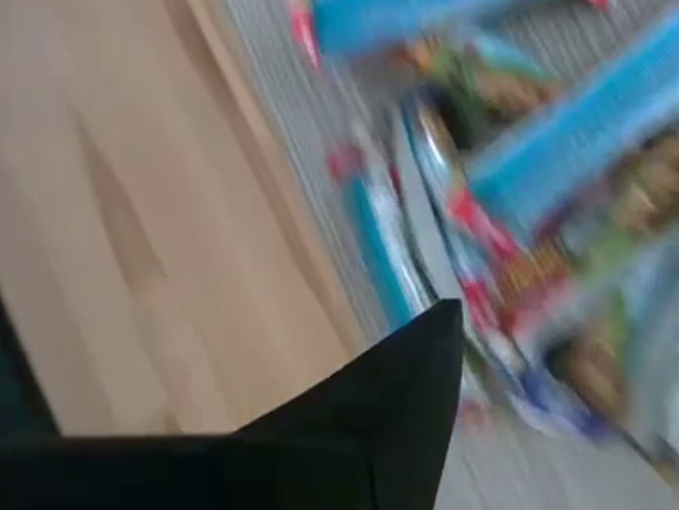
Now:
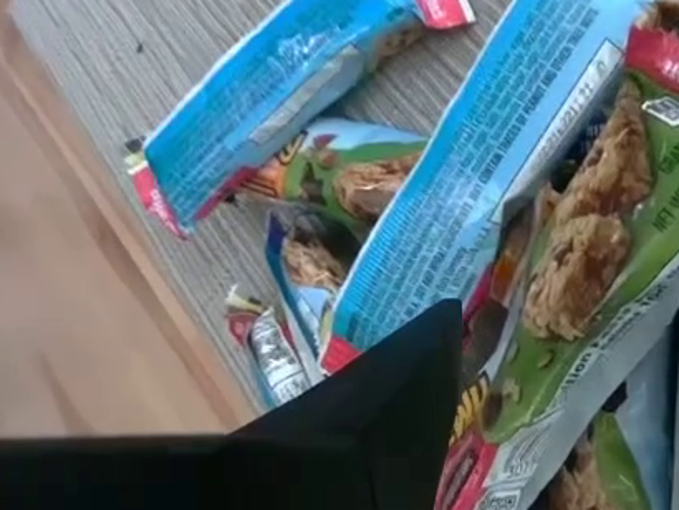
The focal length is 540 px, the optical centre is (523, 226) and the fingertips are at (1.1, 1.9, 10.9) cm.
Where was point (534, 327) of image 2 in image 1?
[623, 224]
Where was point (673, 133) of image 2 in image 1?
out of view
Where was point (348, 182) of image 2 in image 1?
[490, 86]
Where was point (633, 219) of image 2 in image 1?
out of view
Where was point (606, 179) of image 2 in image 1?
out of view
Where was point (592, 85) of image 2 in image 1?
out of view
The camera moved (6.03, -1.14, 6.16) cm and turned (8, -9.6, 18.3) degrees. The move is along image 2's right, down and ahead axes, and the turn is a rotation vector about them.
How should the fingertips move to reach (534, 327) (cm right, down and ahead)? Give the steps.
Match in image 1: (623, 224)
Lens distortion: small
With the camera's turn undone = (623, 224) rotated by (-8, 9.6, -18.3) degrees = (726, 252)
Parallax in x = 726 - 534 = 192 px
Pixels from centre = 726 - 523 = 203 px
Depth = (focal length × move right - pixels from centre × move ahead) / parallax = (540 × 6.03 - 203 × 6.16) / 192 = (3256.2 - 1250.48) / 192 = 2005.72 / 192 = 10.4 cm
Right of the camera = (x - centre x) × depth / focal length = (534 - 523) × 10.4 / 540 = 0.2 cm
Down from the camera = (y - centre y) × depth / focal length = (327 - 226) × 10.4 / 540 = 1.9 cm
From the fingertips = (right, down, depth) - fingertips = (0.2, 1.9, 10.4) - (1.1, 1.9, 10.9) = (-0.9, 0.0, -0.5) cm
If I closed now, would that point be between the fingertips? yes
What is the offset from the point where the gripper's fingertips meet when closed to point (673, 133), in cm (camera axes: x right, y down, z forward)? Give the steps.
Match in image 1: out of view, so can't triangulate
Estimated depth ≈ 10.0 cm
Right of the camera = (x - centre x) × depth / focal length = (673 - 523) × 10.0 / 540 = 2.8 cm
Down from the camera = (y - centre y) × depth / focal length = (133 - 226) × 10.0 / 540 = -1.7 cm
From the fingertips = (right, down, depth) - fingertips = (2.8, -1.7, 10.0) - (1.1, 1.9, 10.9) = (1.7, -3.6, -0.9) cm
If I closed now, would that point be between the fingertips? no
